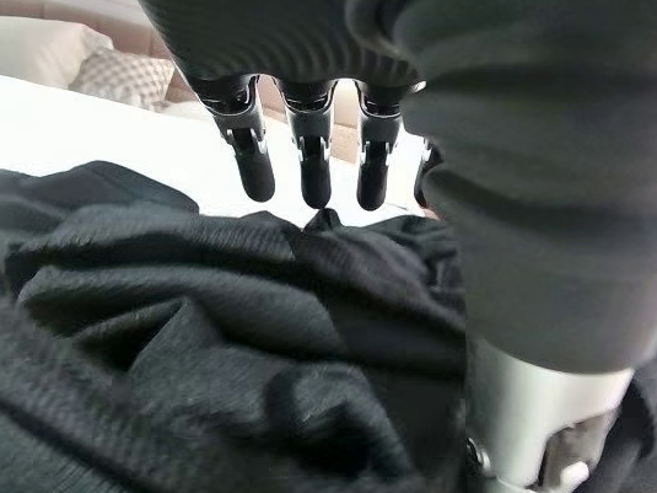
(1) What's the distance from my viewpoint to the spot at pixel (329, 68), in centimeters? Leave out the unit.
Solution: 8.1
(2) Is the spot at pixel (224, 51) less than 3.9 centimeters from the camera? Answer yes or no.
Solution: No.
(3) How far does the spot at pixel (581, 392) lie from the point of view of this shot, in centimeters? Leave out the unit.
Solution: 5.6
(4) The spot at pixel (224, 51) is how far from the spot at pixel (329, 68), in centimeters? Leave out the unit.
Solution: 2.1
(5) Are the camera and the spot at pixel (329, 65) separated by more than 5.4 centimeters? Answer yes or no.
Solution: Yes.
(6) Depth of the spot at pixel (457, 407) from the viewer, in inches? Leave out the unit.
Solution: 3.4
